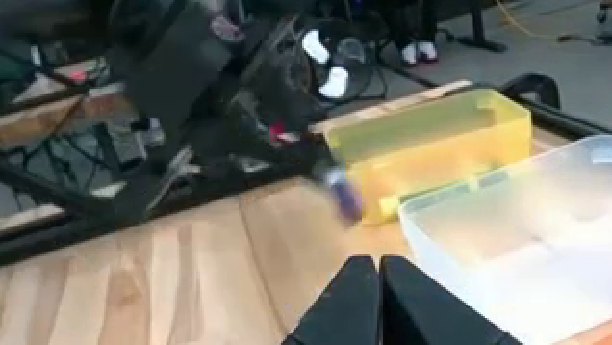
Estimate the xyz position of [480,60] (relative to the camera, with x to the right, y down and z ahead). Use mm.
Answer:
(1207, -772, 4299)

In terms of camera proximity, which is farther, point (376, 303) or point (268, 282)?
point (268, 282)

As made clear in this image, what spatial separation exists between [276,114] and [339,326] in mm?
288

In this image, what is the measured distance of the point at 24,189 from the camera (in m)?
0.70

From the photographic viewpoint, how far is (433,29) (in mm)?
4577

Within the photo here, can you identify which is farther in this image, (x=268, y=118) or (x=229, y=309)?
(x=229, y=309)

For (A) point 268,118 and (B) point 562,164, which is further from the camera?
(B) point 562,164

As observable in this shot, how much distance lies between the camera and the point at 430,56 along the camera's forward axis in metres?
4.40

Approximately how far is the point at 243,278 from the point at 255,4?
27.3 cm

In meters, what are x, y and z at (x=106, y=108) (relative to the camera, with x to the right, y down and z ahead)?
(-0.541, -0.173, 1.730)

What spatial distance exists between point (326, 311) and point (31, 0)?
0.25 meters

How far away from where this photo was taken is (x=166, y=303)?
1.784 ft

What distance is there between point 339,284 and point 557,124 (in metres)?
0.64

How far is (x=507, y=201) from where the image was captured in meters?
0.47

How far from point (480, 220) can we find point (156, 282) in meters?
0.30

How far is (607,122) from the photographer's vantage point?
278.3 cm

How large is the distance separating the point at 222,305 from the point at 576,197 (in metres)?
0.30

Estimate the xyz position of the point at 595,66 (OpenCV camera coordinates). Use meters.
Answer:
(1.688, -0.617, 3.583)

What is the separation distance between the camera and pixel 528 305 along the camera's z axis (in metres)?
0.36

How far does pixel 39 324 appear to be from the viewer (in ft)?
1.85

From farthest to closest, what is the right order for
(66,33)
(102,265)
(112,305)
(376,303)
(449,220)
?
(102,265) > (112,305) > (449,220) > (66,33) > (376,303)

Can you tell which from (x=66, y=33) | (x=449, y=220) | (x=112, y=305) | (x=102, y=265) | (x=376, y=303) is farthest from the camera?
(x=102, y=265)

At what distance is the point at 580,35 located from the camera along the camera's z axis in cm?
416.6
